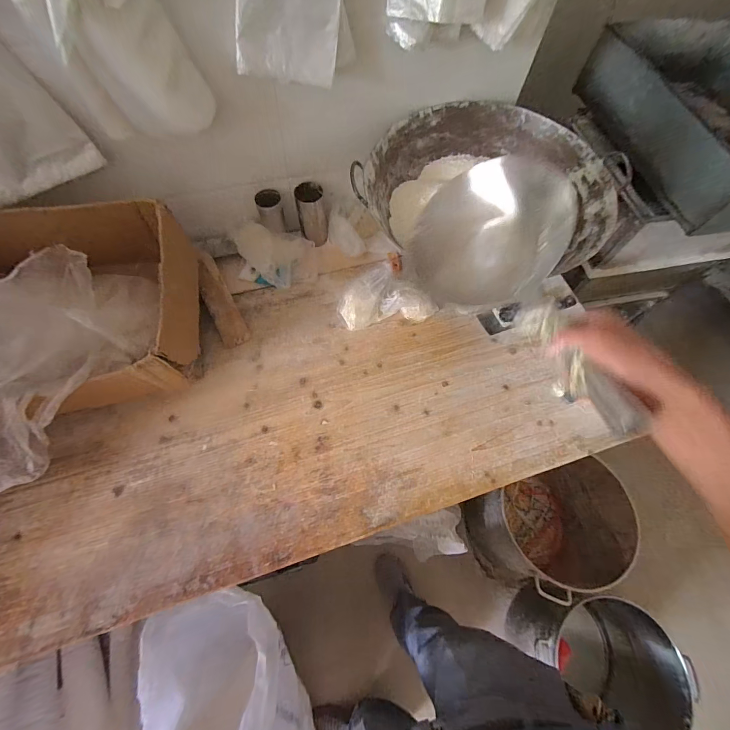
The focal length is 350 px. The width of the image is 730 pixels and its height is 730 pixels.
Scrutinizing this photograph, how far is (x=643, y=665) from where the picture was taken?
1.108 meters

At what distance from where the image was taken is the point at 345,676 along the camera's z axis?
114.6 cm

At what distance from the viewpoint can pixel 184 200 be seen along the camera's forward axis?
88.9cm

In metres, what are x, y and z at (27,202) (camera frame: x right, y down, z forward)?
(-0.652, -0.313, 0.683)

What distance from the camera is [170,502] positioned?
2.254 ft

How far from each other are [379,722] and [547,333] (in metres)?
1.074

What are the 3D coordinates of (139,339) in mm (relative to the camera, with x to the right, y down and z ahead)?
(-432, -49, 678)

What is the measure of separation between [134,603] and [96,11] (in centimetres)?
92.6

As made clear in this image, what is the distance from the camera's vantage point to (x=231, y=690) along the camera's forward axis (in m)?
0.951

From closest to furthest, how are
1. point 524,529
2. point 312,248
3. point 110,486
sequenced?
1. point 110,486
2. point 312,248
3. point 524,529

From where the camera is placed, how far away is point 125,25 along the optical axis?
1.696 feet

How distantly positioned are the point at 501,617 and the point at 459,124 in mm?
1558

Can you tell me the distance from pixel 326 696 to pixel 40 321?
1317 millimetres

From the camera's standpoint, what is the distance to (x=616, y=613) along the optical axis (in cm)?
117.0

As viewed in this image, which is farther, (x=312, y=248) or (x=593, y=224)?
(x=312, y=248)

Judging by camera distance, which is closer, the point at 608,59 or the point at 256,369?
the point at 256,369

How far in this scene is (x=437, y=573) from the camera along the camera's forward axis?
131.2 centimetres

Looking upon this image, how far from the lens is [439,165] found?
89.9 centimetres

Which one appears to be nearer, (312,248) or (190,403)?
(190,403)

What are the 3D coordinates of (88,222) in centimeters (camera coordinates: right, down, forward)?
(-63.7, -32.8, 81.2)

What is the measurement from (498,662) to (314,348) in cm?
67.1

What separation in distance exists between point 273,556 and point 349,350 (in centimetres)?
46.0

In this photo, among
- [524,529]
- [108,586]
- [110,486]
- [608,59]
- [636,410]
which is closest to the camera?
[636,410]
